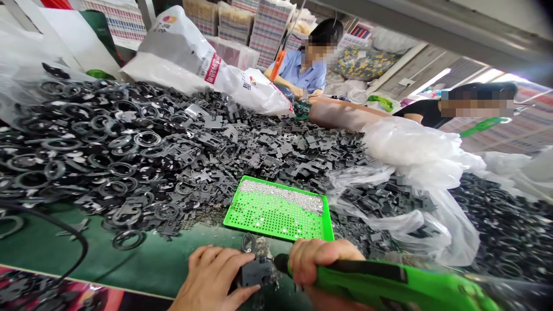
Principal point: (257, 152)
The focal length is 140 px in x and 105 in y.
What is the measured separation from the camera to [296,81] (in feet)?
3.425

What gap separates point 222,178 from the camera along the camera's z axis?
0.321m

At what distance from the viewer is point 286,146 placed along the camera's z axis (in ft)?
1.281

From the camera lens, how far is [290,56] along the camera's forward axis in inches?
36.04

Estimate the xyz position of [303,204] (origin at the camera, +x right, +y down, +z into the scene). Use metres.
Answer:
(0.122, 0.184, 0.367)

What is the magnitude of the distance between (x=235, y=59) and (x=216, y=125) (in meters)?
1.945

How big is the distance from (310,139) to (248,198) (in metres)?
0.270

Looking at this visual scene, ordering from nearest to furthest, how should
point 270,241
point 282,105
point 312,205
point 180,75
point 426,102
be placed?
point 270,241
point 312,205
point 180,75
point 282,105
point 426,102

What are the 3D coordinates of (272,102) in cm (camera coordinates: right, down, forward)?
(6.7, -29.6, 61.3)

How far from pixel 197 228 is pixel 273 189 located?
0.204 metres

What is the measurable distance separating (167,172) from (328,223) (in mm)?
407

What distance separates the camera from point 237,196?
33.8 centimetres

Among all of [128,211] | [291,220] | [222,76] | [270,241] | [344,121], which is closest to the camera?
[128,211]

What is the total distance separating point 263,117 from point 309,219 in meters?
0.484

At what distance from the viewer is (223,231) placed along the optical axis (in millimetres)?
288

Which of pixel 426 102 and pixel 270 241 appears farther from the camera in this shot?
pixel 426 102

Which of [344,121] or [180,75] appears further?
[344,121]

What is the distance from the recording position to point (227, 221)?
0.969 ft

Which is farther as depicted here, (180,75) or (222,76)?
(222,76)

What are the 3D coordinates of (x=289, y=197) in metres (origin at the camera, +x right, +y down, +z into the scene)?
(0.086, 0.162, 0.372)

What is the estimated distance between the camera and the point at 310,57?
82.0cm

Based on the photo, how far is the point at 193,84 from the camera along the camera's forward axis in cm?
43.5

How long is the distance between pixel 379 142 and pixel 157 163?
58.7 cm
